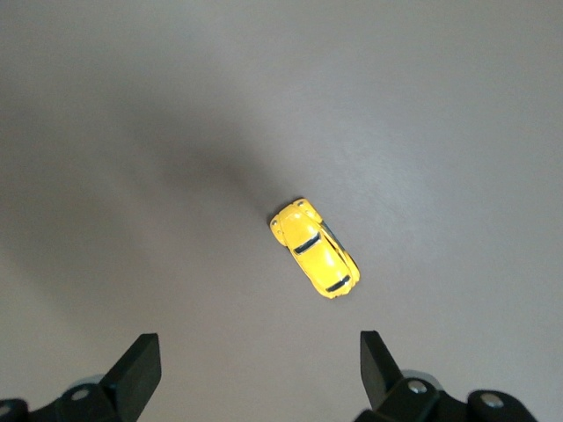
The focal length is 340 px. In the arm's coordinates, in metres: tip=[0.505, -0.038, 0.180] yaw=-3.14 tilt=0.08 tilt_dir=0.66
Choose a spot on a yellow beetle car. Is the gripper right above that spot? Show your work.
Yellow beetle car: at (297, 226)
Where the gripper would land: (281, 242)
Error right in the picture ≈ 0.016 m
Error up in the picture ≈ 0.026 m
Picture right, in the arm's axes = (cos(yaw), sin(yaw)) = (cos(-3.14), sin(-3.14)) = (-1.000, -0.002)
Picture up, in the arm's axes = (-sin(yaw), cos(yaw)) = (0.002, -1.000)
Move = error right · picture right + error up · picture up = 0.016 · (-1.000, -0.002) + 0.026 · (0.002, -1.000) = (-0.016, -0.026) m
New position = tip + move = (0.505, -0.038) + (-0.016, -0.026) = (0.489, -0.064) m
Length of the move = √((-0.016)² + (-0.026)²) = 0.031 m
Lined up (within 0.02 m)? 0.031 ≥ 0.02, so no
